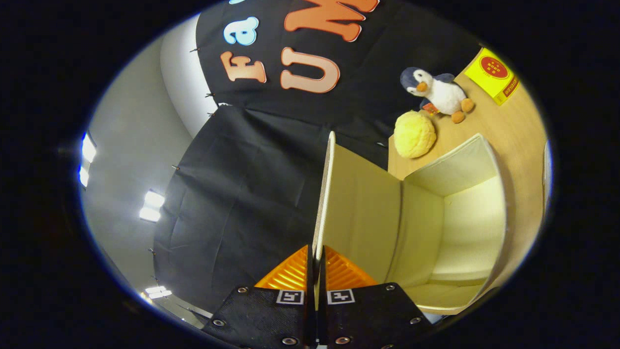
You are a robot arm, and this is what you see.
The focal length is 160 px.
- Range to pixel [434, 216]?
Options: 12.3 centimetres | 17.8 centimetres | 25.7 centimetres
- 25.7 centimetres
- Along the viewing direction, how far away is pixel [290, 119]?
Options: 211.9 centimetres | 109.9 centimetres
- 109.9 centimetres
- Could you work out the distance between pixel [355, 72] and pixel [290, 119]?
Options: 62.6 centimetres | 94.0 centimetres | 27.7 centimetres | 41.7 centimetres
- 62.6 centimetres
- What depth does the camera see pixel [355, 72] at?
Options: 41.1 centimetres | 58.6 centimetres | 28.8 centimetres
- 58.6 centimetres
